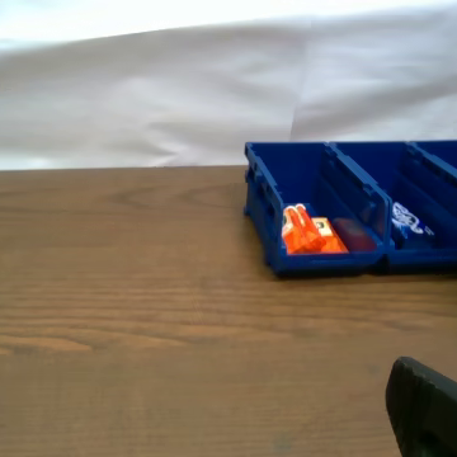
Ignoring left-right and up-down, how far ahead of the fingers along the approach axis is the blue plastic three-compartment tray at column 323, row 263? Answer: 10.1 inches
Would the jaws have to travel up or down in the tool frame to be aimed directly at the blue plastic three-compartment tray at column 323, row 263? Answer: down
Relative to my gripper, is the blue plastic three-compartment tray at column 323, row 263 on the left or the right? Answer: right
